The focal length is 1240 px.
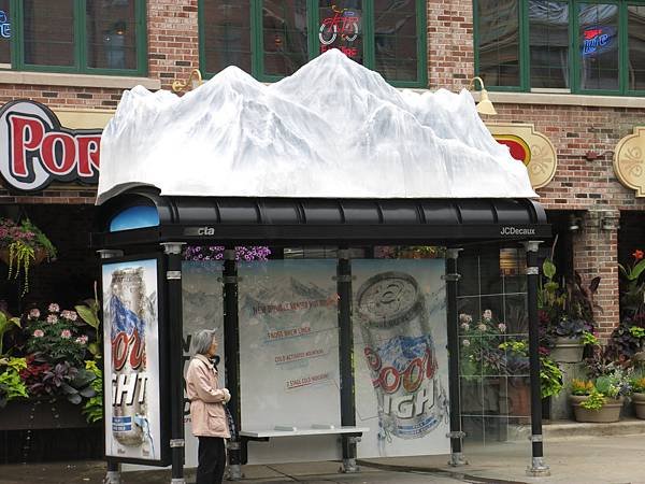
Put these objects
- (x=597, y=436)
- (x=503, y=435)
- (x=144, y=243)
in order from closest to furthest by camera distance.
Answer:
(x=144, y=243)
(x=503, y=435)
(x=597, y=436)

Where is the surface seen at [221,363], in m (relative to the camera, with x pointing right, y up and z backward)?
(-0.99, -1.19, -12.23)

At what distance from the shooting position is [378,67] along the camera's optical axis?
56.5 ft

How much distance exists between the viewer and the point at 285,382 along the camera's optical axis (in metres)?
12.5

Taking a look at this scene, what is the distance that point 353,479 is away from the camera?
40.9ft

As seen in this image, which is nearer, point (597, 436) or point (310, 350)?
point (310, 350)

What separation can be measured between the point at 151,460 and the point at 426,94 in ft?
14.8

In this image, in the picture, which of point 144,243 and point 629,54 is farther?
point 629,54

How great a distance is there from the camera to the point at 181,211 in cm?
1048

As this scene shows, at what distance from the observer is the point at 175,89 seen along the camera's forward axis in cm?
1582

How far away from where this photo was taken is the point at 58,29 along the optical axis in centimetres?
1571

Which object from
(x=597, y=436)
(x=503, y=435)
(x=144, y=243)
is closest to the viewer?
(x=144, y=243)

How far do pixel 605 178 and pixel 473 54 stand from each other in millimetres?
2694

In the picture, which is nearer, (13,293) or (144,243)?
(144,243)

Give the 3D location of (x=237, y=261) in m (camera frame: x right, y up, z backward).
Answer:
(-0.85, -0.20, -12.38)

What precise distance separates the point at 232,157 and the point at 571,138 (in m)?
8.31

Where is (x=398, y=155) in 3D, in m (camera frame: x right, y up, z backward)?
(0.71, 0.81, -11.68)

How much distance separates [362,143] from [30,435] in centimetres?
552

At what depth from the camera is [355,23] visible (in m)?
17.2

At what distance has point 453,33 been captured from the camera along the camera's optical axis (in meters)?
17.6

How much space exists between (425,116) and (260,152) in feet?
6.43

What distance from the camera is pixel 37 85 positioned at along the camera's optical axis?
50.5ft

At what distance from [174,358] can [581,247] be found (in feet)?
30.4
